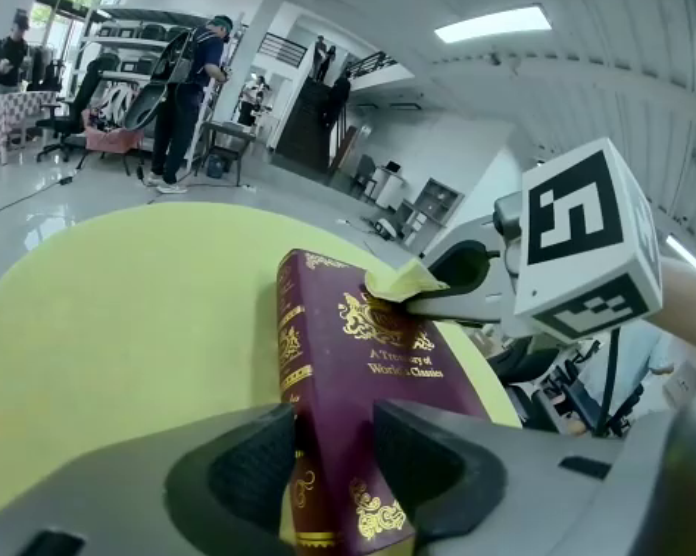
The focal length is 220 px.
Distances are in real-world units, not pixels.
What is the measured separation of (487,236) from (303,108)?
5.839 meters

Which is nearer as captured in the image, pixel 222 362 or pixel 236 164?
pixel 222 362

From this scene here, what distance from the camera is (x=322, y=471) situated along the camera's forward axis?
7.6 centimetres

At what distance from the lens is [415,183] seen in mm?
4285

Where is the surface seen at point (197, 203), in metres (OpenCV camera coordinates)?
(-0.215, -0.112, 0.275)

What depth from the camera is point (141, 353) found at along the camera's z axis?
3.93 inches

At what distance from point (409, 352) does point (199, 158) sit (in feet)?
10.572

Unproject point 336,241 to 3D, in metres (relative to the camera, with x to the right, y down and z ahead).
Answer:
(-0.022, -0.069, 0.421)

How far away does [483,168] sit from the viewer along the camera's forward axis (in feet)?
10.282

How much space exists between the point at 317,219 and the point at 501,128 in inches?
130.96

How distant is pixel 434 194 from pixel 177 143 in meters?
3.832

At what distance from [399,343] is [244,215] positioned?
0.949 feet

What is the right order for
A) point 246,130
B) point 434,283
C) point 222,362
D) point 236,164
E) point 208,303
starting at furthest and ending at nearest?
point 236,164, point 246,130, point 434,283, point 208,303, point 222,362

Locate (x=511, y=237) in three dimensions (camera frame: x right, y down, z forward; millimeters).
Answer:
(120, -31, 144)

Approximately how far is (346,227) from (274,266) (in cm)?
298.5

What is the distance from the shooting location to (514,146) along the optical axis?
2914 mm

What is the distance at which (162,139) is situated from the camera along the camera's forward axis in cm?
145.4

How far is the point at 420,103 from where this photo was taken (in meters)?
4.089

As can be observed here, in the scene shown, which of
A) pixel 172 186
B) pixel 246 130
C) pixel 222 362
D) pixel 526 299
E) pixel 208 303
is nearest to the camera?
pixel 526 299

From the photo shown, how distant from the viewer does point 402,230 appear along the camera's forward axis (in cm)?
411.8

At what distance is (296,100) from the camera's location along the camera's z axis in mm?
4092

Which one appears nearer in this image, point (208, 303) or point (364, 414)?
point (364, 414)

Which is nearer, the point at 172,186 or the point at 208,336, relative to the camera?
the point at 208,336
